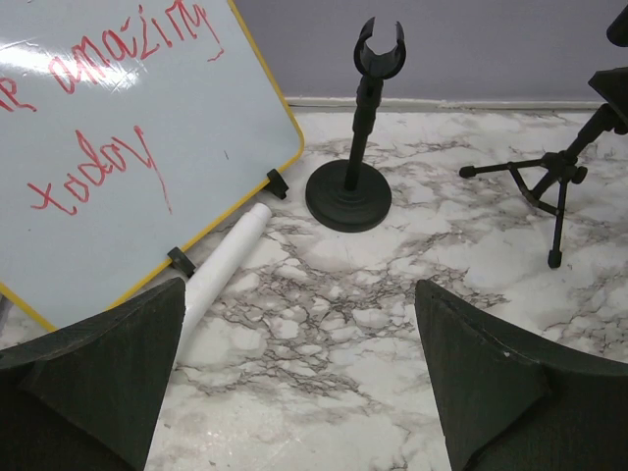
depth check: the spot at (101, 104) beyond the spot at (280, 149)?
A: Yes
B: No

B

Depth estimate for the spot at (62, 169), please.
A: 13.6 inches
B: 27.6 inches
C: 56.0 inches

A

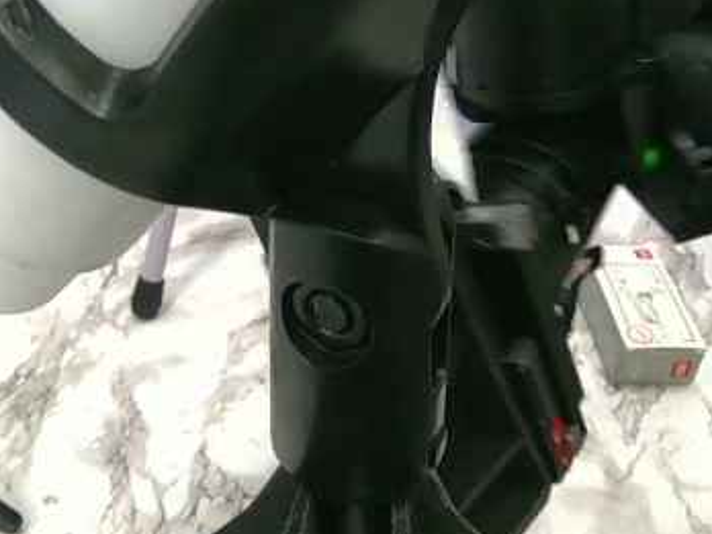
depth check: the spot at (651, 346) beyond the spot at (326, 19)?
A: Yes
B: No

A

Depth estimate for the spot at (352, 487), please.
A: 1.6 inches
B: 4.2 inches
C: 2.6 inches

B

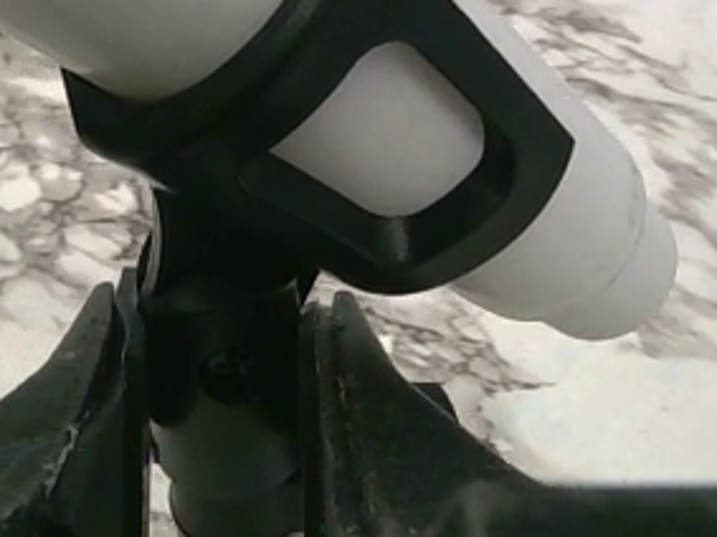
depth check: the spot at (287, 112) beyond the spot at (573, 495)?
A: No
B: Yes

B

Depth estimate for the spot at (419, 523), please.
A: 5.5 inches
B: 2.8 inches

B

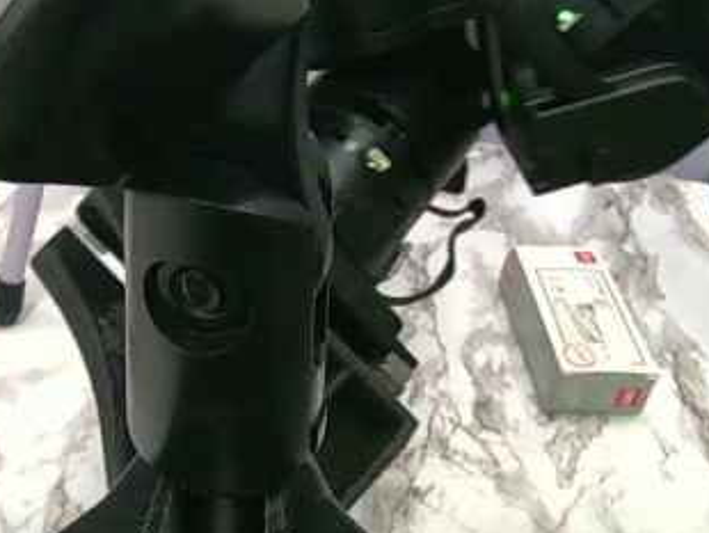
depth check: the spot at (316, 323) beyond the spot at (691, 223)?
A: No
B: Yes

A

Depth estimate for the spot at (492, 280), please.
A: 23.0 inches
B: 49.1 inches
C: 105.2 inches
D: 225.3 inches

A

